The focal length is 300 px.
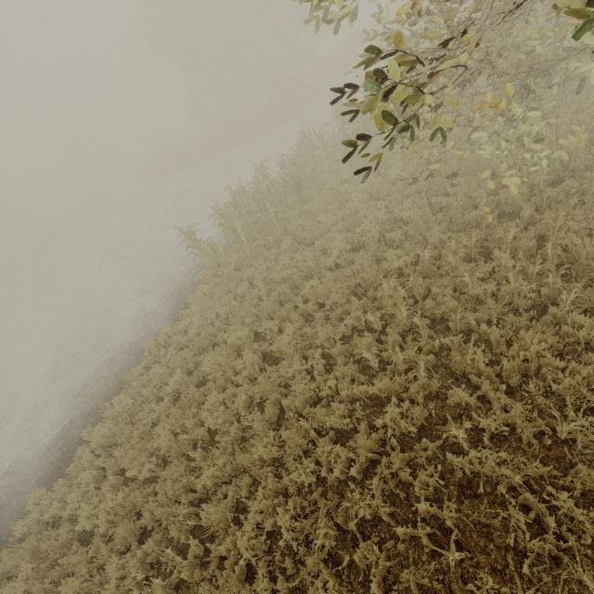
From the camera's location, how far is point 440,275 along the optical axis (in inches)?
265

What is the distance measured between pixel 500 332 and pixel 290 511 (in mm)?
4529

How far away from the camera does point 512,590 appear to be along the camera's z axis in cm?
333

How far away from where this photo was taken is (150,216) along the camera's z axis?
24.9 m

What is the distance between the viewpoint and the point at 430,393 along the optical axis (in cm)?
526

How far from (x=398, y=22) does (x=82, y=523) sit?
35.0ft

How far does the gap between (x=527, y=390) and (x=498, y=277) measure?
2.39m

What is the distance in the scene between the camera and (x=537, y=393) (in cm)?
454

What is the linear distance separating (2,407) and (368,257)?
17066 mm

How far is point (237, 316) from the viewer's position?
9062 millimetres

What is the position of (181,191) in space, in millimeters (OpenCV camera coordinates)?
(-10055, -9166, 25844)

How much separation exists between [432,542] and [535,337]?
11.1ft

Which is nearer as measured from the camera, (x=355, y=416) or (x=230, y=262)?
(x=355, y=416)

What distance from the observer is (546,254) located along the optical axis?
571 centimetres

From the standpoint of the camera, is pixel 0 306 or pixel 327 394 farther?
pixel 0 306

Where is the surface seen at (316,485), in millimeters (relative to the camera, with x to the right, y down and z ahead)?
(323, 3207, 5043)

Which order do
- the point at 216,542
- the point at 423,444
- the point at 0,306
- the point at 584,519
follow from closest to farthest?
the point at 584,519 < the point at 423,444 < the point at 216,542 < the point at 0,306

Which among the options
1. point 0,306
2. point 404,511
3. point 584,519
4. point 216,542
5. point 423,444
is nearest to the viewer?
point 584,519

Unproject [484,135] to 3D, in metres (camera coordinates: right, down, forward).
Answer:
(3.22, -2.76, 5.08)

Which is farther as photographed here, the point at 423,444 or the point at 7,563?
the point at 7,563

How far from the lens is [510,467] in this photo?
376 centimetres

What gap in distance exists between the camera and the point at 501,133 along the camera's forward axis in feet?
30.8
